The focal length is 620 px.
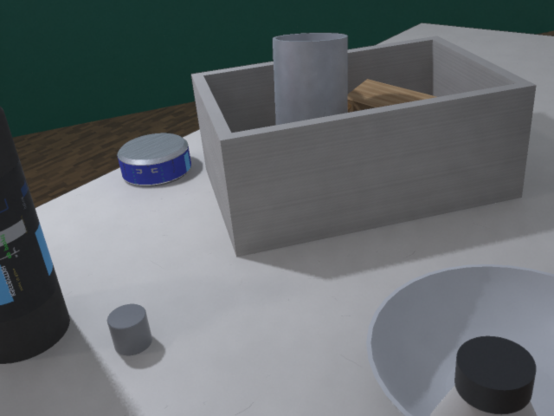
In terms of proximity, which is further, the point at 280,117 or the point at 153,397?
the point at 280,117

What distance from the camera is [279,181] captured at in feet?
1.84

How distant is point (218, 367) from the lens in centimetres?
46.3

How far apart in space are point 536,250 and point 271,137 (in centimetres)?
25.8

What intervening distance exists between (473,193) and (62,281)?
16.02 inches

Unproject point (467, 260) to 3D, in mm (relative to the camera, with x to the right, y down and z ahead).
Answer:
(169, 47, 552)

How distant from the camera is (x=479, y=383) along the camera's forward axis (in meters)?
0.24

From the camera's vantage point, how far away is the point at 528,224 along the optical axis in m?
0.59

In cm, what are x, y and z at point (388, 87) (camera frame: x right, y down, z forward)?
(12.0, -13.0, 67.1)

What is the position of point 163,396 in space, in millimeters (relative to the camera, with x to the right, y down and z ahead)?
(-81, 134, 442)

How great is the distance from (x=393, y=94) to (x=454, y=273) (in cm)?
25.5

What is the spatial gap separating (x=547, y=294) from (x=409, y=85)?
373 mm

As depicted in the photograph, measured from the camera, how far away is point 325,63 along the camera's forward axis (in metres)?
0.58

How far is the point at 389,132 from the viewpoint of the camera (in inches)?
22.20

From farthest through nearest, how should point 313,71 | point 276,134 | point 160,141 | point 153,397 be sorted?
1. point 160,141
2. point 313,71
3. point 276,134
4. point 153,397

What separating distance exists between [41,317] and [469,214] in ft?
1.33

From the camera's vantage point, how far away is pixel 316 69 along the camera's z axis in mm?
577

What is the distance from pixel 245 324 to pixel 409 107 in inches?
9.47

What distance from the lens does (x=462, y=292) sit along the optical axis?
0.47 metres

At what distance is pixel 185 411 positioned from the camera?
428mm

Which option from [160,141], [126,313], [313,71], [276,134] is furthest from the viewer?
[160,141]

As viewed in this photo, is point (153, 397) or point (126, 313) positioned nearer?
point (153, 397)

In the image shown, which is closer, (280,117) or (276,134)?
(276,134)
